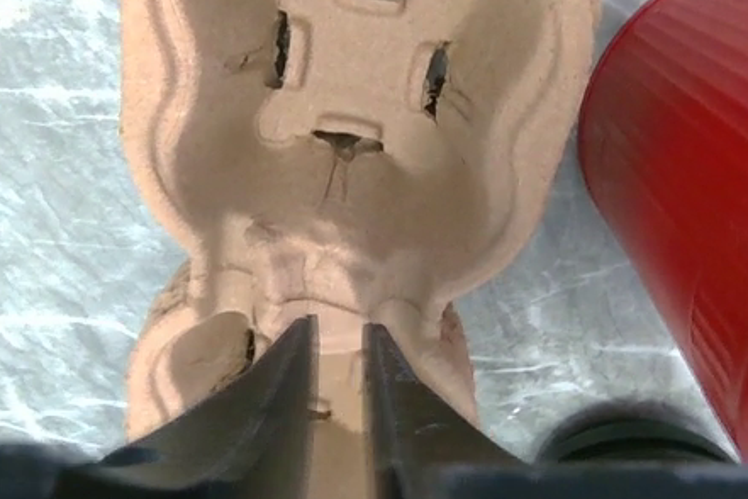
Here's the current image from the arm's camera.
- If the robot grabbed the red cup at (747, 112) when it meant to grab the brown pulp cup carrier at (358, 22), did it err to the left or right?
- right
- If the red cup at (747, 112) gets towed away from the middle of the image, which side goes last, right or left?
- left
